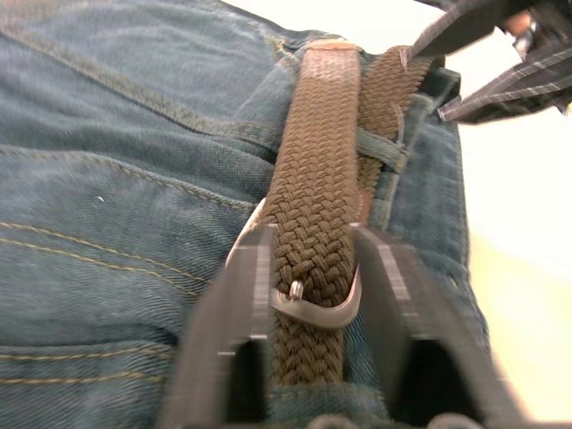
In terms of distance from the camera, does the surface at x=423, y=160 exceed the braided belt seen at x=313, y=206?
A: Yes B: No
A
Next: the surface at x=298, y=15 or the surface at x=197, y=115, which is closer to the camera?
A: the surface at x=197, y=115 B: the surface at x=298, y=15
A
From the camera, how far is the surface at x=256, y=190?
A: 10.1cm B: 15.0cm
B
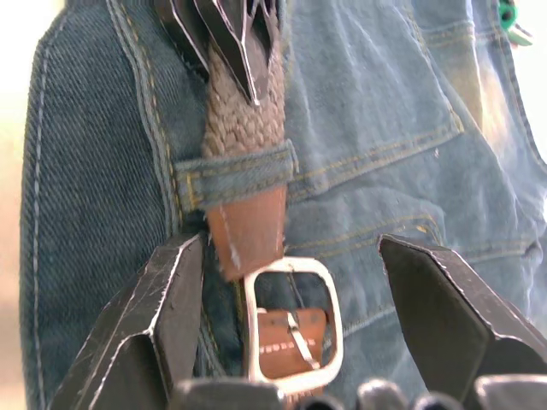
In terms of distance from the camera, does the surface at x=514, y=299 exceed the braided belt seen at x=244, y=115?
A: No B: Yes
B
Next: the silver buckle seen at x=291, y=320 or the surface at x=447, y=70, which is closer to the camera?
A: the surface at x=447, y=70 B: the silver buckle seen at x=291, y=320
B
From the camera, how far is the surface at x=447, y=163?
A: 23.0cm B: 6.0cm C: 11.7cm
A
